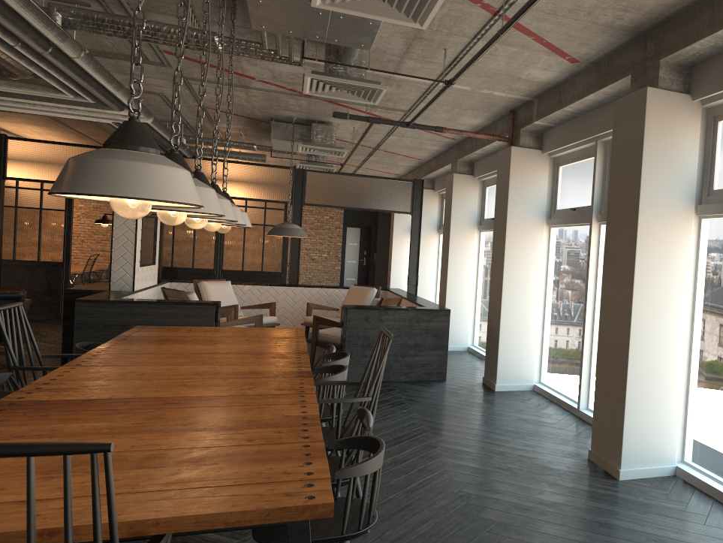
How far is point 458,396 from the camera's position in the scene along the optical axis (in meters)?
6.43

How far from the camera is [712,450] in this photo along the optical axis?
370 cm

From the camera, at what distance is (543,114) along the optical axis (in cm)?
597

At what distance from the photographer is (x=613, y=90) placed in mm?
4720

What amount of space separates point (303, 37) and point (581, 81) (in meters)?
2.27

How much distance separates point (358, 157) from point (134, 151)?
10.1 meters

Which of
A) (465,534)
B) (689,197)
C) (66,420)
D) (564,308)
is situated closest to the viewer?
(66,420)

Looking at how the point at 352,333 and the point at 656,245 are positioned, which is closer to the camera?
the point at 656,245

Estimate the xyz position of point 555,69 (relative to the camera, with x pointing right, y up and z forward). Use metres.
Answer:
(1.60, 1.73, 5.13)

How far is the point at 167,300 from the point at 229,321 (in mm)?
795

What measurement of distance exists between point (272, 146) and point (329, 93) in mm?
4609

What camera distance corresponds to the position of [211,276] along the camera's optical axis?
1215 cm

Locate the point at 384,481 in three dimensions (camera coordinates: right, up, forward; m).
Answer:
(0.15, -1.33, 4.09)

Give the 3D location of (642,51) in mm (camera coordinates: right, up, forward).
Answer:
(1934, 1583, 4108)

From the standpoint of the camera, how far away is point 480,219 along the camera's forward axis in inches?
374

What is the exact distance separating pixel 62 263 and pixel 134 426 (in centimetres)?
1014

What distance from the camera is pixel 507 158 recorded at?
6.73 m

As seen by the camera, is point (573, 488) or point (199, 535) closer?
point (199, 535)

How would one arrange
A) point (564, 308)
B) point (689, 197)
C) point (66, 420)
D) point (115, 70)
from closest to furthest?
point (66, 420) → point (689, 197) → point (564, 308) → point (115, 70)

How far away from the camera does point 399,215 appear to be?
1497 centimetres

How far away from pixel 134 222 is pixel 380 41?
4059 mm

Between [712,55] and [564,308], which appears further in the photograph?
[564,308]

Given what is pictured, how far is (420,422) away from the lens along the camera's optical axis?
18.0ft
